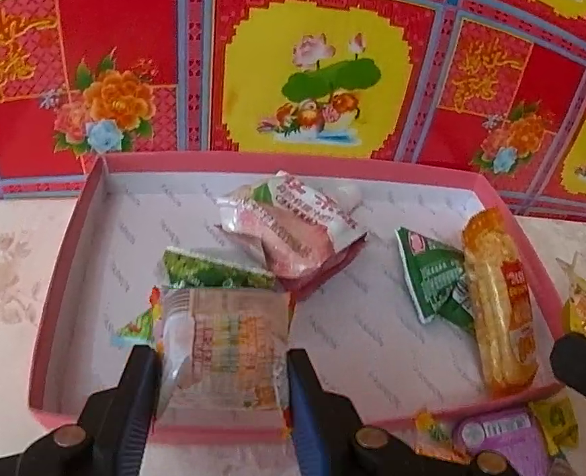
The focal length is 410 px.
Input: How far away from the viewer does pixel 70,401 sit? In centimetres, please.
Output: Somewhere near 15.4 centimetres.
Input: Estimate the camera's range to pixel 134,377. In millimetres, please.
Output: The depth is 92 millimetres.
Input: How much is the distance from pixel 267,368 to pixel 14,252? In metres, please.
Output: Estimated: 0.187 metres.
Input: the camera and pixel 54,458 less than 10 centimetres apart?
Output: Yep.
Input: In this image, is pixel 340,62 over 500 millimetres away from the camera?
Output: Nope.
